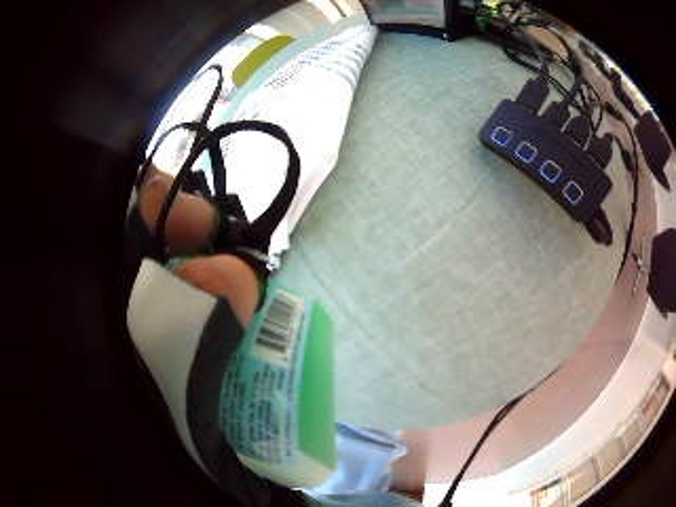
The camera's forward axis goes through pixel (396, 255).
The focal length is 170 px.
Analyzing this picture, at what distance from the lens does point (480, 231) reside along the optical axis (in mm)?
109

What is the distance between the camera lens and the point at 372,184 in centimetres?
12.2

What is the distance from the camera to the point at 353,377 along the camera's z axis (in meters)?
0.142

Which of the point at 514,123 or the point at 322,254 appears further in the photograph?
the point at 322,254

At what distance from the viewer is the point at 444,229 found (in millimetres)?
115

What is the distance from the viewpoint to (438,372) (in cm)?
12.5

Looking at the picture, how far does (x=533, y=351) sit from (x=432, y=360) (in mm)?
90

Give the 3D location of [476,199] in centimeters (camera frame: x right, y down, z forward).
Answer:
(5.5, -3.9, 10.8)

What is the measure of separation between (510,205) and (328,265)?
145 mm

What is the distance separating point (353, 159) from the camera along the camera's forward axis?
4.84 inches

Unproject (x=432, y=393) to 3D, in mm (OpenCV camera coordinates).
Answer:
(34, 132, 128)

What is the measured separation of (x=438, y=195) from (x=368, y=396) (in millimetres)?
203

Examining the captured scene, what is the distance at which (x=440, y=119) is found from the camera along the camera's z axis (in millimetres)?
106

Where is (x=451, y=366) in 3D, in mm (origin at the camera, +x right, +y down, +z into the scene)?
(46, 94, 122)

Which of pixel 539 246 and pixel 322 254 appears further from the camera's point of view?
pixel 322 254

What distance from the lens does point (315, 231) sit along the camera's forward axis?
0.135m

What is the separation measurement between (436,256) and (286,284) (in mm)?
142

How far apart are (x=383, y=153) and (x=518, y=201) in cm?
10.7

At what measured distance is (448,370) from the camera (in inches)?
4.84

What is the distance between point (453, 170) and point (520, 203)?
5.5 centimetres

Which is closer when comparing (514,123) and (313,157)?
(514,123)
